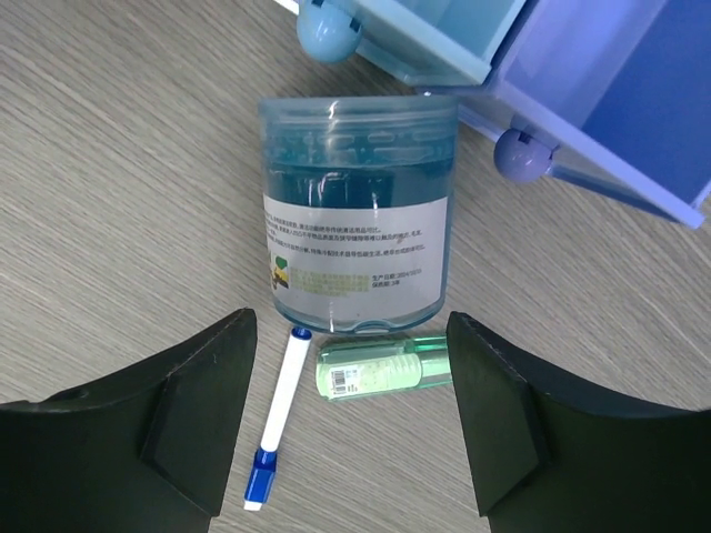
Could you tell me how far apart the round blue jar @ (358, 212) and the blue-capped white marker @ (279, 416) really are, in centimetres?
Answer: Around 13.6 cm.
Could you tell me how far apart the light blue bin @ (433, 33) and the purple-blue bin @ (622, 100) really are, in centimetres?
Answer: Around 10.2 cm.
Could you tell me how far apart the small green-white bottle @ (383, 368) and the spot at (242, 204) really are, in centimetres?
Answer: Around 9.7 cm.
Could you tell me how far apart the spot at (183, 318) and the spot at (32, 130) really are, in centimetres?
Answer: Around 9.4 cm.
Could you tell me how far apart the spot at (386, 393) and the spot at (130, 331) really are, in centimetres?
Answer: Around 12.7 cm.
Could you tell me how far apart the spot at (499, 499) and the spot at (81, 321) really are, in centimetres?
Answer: Around 18.6 cm.
